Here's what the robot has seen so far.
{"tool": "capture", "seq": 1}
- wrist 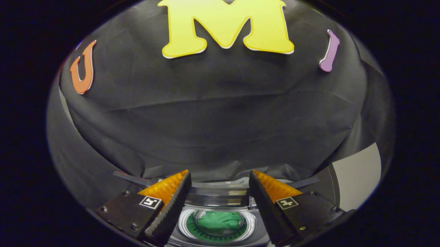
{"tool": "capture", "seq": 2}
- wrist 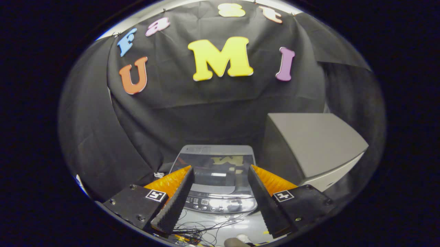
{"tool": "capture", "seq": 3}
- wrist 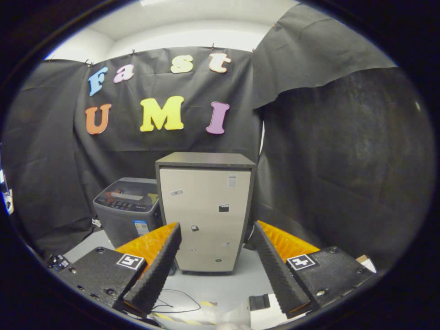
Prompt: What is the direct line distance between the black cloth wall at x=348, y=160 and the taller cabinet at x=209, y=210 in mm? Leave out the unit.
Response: 555

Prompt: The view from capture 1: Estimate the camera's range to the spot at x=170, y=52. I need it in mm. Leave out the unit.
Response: 249

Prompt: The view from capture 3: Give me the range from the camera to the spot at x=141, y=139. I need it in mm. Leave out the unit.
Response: 948

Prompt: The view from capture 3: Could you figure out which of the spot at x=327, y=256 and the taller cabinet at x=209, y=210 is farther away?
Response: taller cabinet at x=209, y=210

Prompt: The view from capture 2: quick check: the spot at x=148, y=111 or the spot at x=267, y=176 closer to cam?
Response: spot at x=267, y=176

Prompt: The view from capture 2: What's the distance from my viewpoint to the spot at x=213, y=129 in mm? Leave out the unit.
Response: 676

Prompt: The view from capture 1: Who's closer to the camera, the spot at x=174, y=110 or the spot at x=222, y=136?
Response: spot at x=174, y=110

